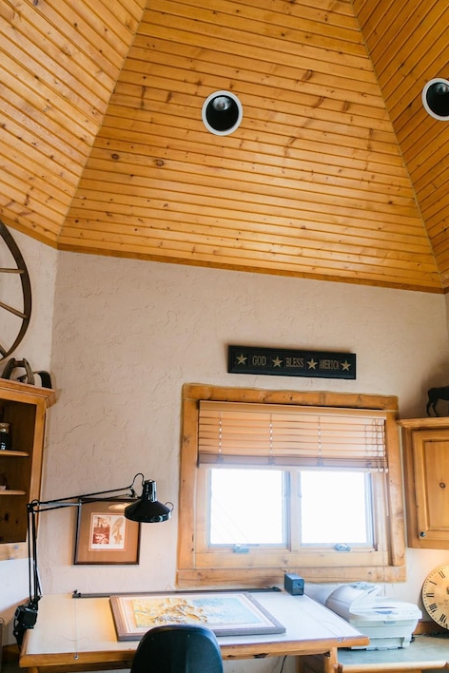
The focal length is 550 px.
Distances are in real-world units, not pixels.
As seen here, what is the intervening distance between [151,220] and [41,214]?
703 mm

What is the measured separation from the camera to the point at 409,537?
3.76m

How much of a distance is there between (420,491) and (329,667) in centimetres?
153

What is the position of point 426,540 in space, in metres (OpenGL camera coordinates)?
(1.37, -1.39, -3.66)

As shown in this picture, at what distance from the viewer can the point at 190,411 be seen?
364 cm

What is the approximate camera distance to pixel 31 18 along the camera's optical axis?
2.79 meters

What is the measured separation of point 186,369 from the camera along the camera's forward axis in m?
3.72

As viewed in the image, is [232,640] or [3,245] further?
[3,245]

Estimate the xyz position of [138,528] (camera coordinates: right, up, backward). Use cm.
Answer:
(-54, -121, -338)

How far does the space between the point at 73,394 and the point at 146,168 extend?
4.94 ft

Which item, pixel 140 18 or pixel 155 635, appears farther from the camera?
pixel 140 18

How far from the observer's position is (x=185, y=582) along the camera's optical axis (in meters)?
3.37

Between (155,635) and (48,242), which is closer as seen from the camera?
(155,635)

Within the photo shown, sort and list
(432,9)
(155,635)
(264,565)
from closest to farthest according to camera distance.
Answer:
(155,635)
(432,9)
(264,565)

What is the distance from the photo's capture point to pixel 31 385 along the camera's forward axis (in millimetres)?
2964

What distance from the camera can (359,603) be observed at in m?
3.14

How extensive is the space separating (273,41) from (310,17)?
0.23 meters

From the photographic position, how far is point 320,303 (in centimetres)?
409

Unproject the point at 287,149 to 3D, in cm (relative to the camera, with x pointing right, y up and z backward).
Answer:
(40, 118, -358)

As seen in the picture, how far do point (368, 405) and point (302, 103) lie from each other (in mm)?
2065

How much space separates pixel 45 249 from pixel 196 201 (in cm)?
104

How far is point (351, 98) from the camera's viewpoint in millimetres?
3470

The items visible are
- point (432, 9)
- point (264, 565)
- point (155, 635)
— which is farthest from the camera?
point (264, 565)
